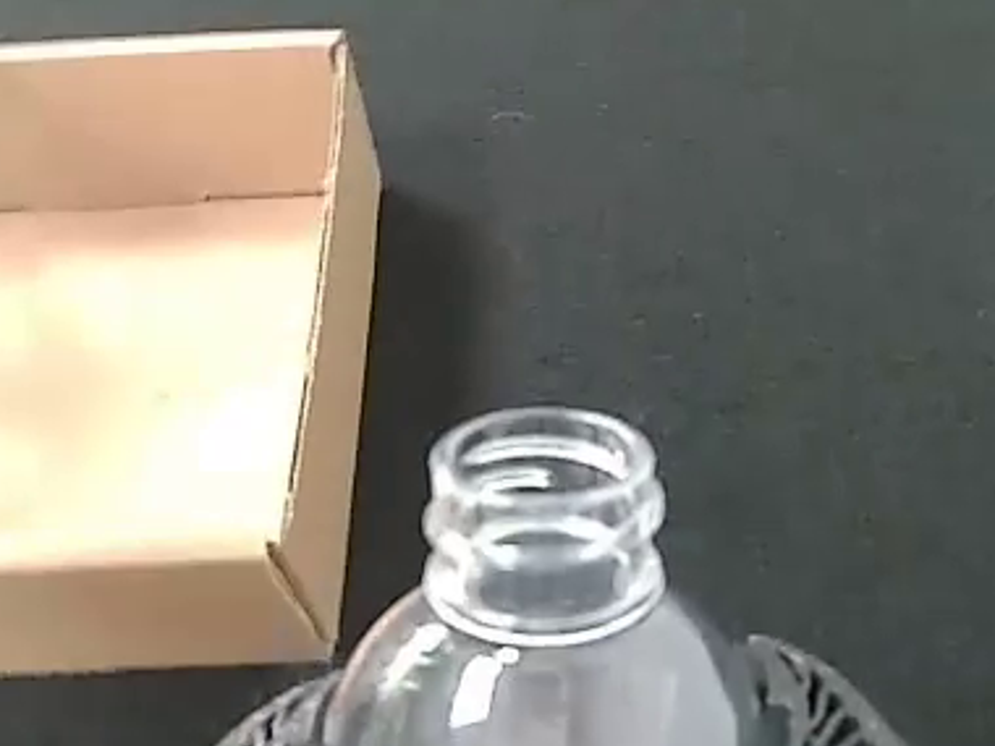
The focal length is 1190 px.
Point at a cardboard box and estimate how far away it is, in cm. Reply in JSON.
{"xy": [150, 200], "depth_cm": 32.8}
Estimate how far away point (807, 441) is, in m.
0.271
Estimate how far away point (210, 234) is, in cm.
32.0
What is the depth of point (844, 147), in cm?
31.0
